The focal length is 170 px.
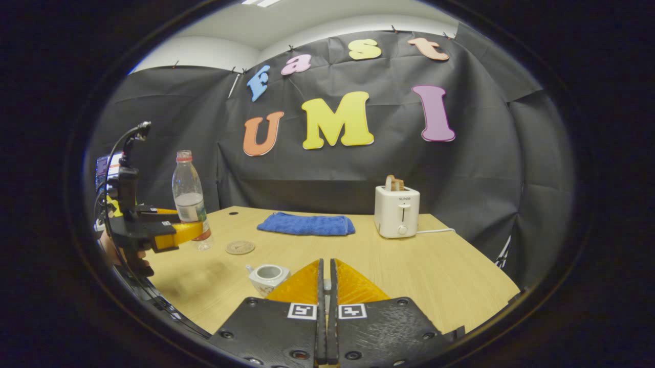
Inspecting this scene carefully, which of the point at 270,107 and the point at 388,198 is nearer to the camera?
the point at 388,198

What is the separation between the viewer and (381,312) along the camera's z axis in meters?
0.062

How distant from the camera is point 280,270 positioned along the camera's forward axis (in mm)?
248

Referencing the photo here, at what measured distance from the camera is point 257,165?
1.025 meters

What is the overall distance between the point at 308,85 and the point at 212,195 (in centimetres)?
124.0

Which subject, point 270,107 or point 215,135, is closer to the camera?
point 270,107

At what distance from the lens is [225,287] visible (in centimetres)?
25.0

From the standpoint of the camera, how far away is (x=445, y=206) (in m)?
0.640

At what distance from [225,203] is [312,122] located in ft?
3.367

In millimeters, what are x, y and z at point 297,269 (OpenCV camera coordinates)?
(-64, 181, 356)

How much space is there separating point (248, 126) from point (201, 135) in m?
0.492

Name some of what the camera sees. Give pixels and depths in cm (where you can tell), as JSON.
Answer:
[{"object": "round coaster", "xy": [240, 247], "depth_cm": 44.5}, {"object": "folded blue cloth", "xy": [305, 225], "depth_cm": 61.5}, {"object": "water bottle", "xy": [190, 196]}, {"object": "teapot", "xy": [266, 276]}, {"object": "white toaster", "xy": [397, 211], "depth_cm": 48.2}, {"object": "wooden table", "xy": [435, 276], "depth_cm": 26.8}]

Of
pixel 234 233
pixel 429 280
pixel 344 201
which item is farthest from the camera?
pixel 344 201

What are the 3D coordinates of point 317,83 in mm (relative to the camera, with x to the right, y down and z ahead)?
(-46, -793, 777)

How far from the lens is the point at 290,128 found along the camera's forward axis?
89.9 centimetres

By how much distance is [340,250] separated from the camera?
458mm

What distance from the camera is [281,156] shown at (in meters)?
0.940

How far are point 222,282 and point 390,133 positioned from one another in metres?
0.838
